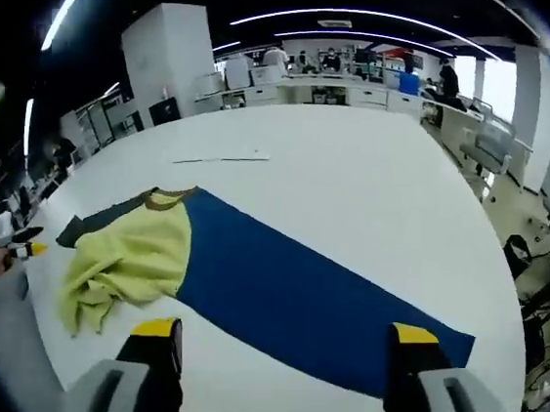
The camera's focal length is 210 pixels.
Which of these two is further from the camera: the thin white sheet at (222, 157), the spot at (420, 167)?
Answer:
thin white sheet at (222, 157)
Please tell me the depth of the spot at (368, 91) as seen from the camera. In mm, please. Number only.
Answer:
1701
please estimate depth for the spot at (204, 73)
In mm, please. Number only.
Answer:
2548
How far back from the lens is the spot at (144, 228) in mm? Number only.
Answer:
285
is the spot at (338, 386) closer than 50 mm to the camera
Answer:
No.
